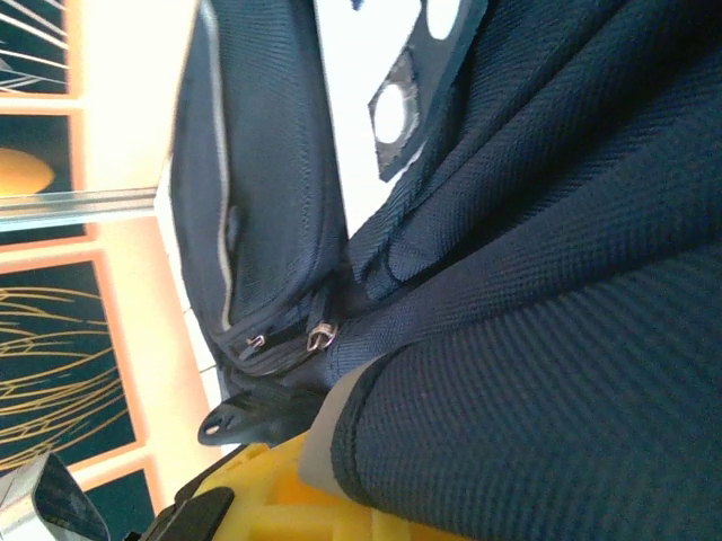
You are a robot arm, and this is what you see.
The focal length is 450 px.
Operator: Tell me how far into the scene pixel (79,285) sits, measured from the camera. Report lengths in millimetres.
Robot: Somewhere near 719 mm.
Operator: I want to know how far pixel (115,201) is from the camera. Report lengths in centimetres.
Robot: Maybe 75.4 cm.
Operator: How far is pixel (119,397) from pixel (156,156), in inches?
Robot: About 15.0 in.
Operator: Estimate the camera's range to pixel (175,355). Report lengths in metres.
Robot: Roughly 0.749 m.
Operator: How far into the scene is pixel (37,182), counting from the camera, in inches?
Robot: It's roughly 25.9 in from the lens.
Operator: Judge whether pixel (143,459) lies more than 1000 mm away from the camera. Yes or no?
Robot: No
